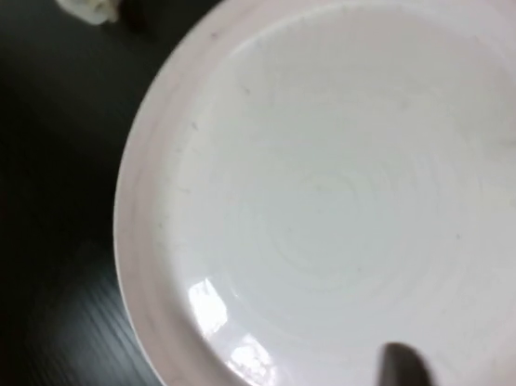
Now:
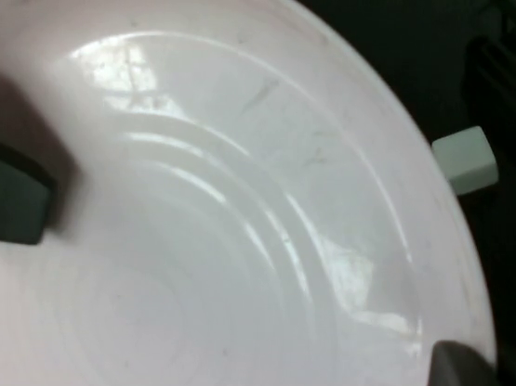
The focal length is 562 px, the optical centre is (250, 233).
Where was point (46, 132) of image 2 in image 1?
out of view
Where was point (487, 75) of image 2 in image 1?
out of view
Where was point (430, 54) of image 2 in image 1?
out of view
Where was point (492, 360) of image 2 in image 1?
on the gripper
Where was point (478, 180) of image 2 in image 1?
out of view
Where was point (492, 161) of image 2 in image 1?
out of view
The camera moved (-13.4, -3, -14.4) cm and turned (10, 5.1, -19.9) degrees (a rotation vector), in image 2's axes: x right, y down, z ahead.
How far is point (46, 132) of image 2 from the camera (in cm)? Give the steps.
In image 1: out of view, so can't triangulate
Depth by eye ≈ 16.8 cm
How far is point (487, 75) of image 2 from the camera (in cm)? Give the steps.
In image 1: out of view, so can't triangulate
Depth by eye ≈ 42.4 cm
